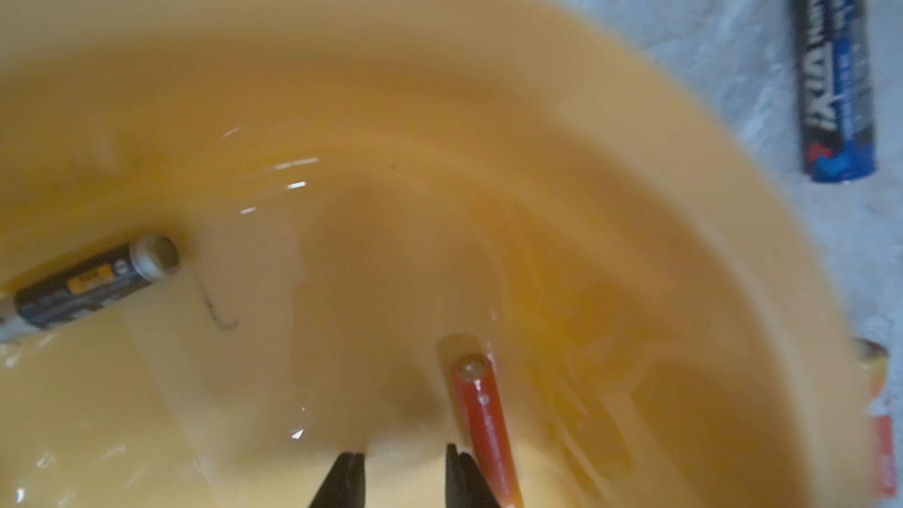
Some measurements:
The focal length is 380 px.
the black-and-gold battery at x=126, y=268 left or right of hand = Left.
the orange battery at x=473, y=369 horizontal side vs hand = Right.
